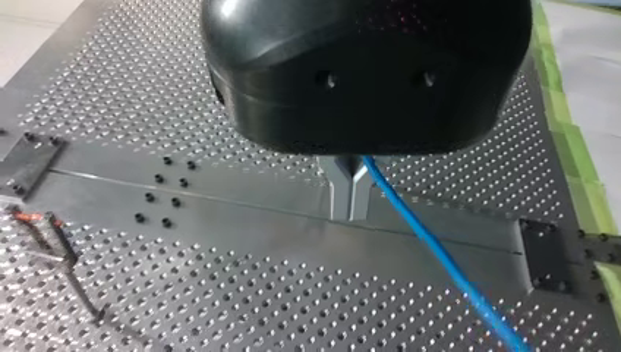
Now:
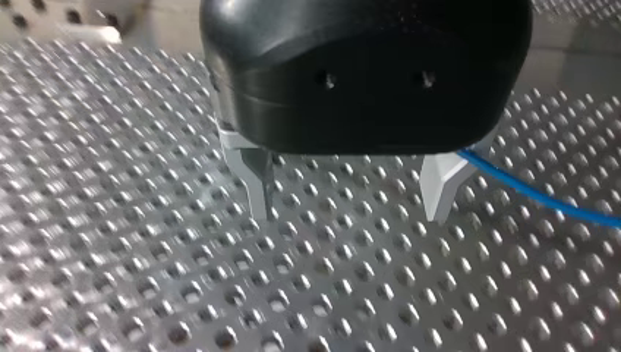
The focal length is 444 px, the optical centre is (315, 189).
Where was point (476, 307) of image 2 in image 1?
out of view
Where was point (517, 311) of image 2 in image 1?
out of view
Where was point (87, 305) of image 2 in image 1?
out of view
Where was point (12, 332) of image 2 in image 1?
out of view
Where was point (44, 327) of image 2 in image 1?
out of view
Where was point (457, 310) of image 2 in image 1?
out of view
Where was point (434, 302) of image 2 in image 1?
out of view
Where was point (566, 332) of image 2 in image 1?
out of view
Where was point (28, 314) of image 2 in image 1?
out of view
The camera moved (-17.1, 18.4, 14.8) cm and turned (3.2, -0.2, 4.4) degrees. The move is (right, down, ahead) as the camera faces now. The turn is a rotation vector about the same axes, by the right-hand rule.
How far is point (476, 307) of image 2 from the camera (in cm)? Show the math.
Match in image 1: out of view, so can't triangulate
Depth by eye ≈ 21.2 cm
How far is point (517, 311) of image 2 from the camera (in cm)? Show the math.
Match in image 1: out of view, so can't triangulate
Depth by eye ≈ 21.2 cm
